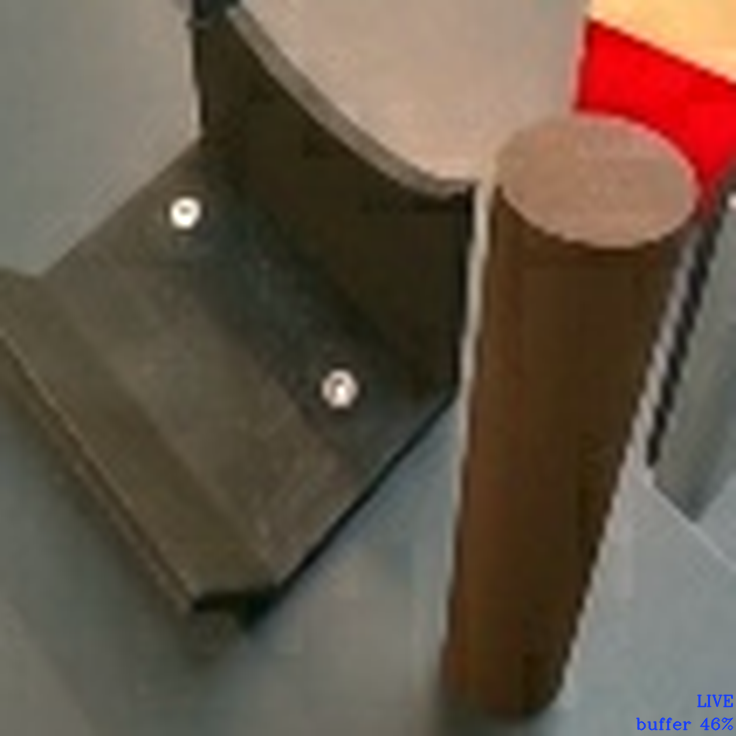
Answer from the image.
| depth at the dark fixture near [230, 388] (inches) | 13.2 |
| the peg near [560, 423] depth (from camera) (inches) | 8.2 |
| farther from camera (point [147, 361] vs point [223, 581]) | point [147, 361] |
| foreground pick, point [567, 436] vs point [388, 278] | point [567, 436] |
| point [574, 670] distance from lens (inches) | 11.9 |
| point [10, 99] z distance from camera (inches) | 15.9 |
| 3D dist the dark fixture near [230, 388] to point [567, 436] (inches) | 5.9 |
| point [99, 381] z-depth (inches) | 12.9 |
